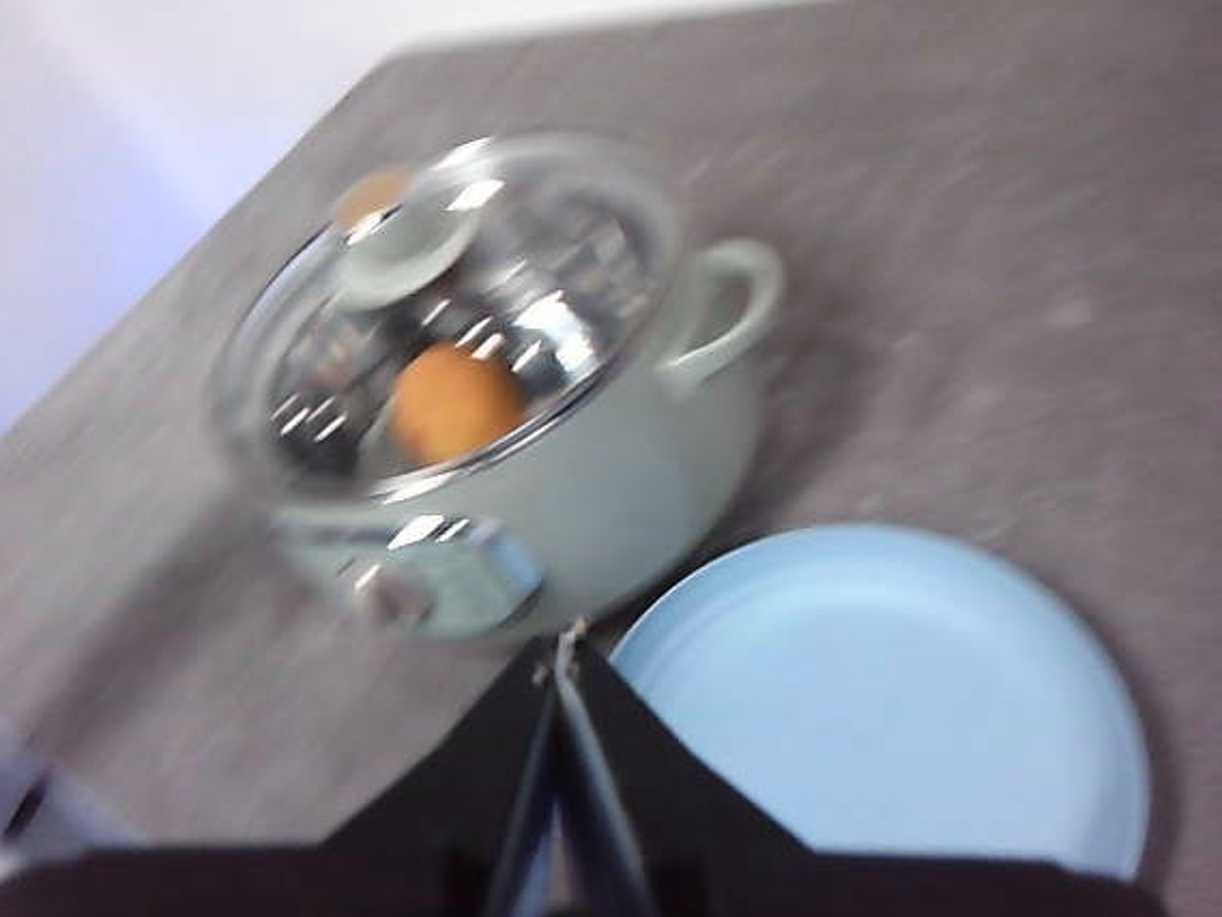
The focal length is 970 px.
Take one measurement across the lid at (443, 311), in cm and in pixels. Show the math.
True size ≈ 22.1 cm
Endpoints: (258, 479), (623, 150)
Size in the image = √((623 − 258)² + (479 − 150)²) = 491 px
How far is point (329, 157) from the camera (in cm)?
94.8
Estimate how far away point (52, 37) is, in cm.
113.3
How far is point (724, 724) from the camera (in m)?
0.40
